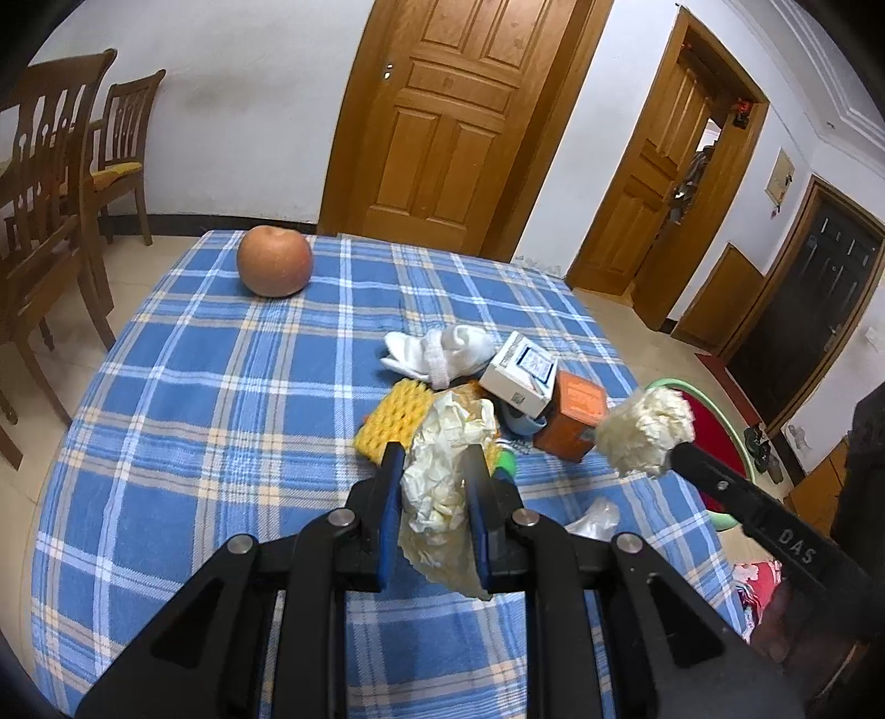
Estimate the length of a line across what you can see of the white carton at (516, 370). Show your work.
Real span ≈ 5.0 cm
Edge pixels: (494, 356), (552, 394)
Span in pixels = √((552 − 494)² + (394 − 356)²) = 69 px
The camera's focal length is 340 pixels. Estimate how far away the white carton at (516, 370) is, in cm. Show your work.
Distance = focal length × real span / span in pixels = 340 × 5.0 / 69 = 24.6 cm
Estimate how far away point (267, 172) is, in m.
1.22
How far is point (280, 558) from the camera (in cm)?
6.3
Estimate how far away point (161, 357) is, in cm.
20.4
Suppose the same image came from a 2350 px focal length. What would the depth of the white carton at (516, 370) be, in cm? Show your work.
Distance = focal length × real span / span in pixels = 2350 × 5.0 / 69 = 170.3 cm
